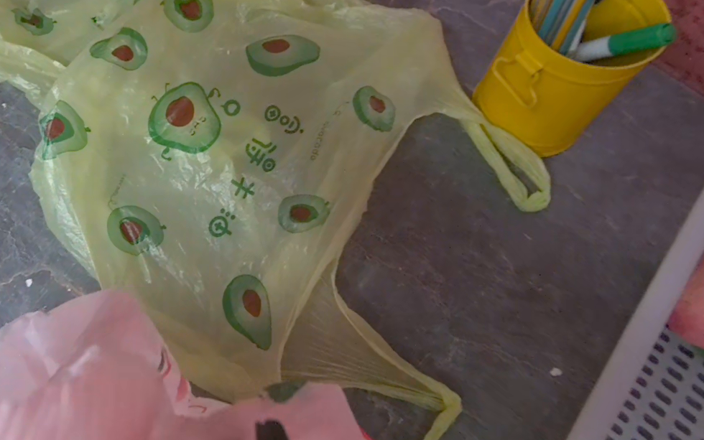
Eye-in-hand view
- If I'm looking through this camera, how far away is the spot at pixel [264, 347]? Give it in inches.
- 14.5 inches
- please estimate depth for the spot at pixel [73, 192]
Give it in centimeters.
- 33.3 centimeters
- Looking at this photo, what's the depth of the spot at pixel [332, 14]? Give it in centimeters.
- 46.2 centimeters
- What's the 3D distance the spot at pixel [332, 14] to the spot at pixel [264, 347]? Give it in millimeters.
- 293 millimeters
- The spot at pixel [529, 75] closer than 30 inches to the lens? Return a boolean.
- true
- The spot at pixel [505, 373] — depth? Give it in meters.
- 0.409 meters
